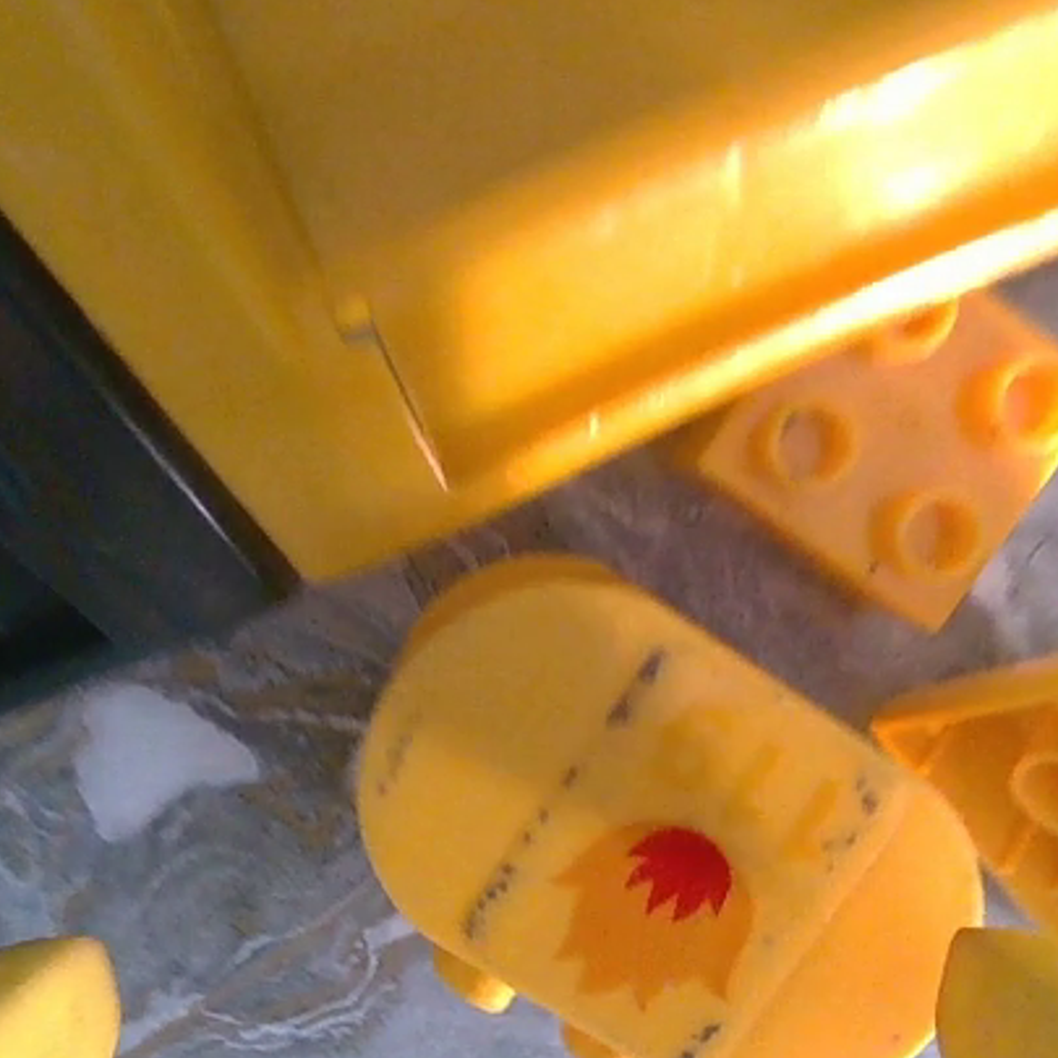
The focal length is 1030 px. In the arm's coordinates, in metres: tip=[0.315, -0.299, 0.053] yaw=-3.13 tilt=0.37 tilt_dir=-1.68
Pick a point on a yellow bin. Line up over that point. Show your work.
Yellow bin: at (445, 215)
Going straight down, the gripper lands at: (521, 974)
Offset right in the picture ≈ -0.006 m
Offset up in the picture ≈ 0.064 m
Picture right, in the arm's axes = (cos(yaw), sin(yaw)) = (cos(-3.13), sin(-3.13)) = (-1.000, -0.012)
Picture up, in the arm's axes = (-sin(yaw), cos(yaw)) = (0.012, -1.000)
Move = offset right × picture right + offset up × picture up = -0.006 × (-1.000, -0.012) + 0.064 × (0.012, -1.000) = (0.007, -0.064) m
Goal = tip + move = (0.315, -0.299) + (0.007, -0.064) = (0.322, -0.363) m
Distance to move = √(0.007² + (-0.064)²) = 0.064 m
Lined up before the move (within 0.02 m)? 0.064 ≥ 0.02, so no
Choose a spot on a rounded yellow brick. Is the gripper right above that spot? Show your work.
Rounded yellow brick: at (667, 842)
Going straight down, the gripper lands at: (521, 974)
Offset right in the picture ≈ 0.013 m
Offset up in the picture ≈ 0.013 m
Picture right, in the arm's axes = (cos(yaw), sin(yaw)) = (cos(-3.13), sin(-3.13)) = (-1.000, -0.012)
Picture up, in the arm's axes = (-sin(yaw), cos(yaw)) = (0.012, -1.000)
Move = offset right × picture right + offset up × picture up = 0.013 × (-1.000, -0.012) + 0.013 × (0.012, -1.000) = (-0.013, -0.013) m
Goal = tip + move = (0.315, -0.299) + (-0.013, -0.013) = (0.302, -0.312) m
Distance to move = √((-0.013)² + (-0.013)²) = 0.018 m
Lined up (within 0.02 m)? 0.018 < 0.02, so yes
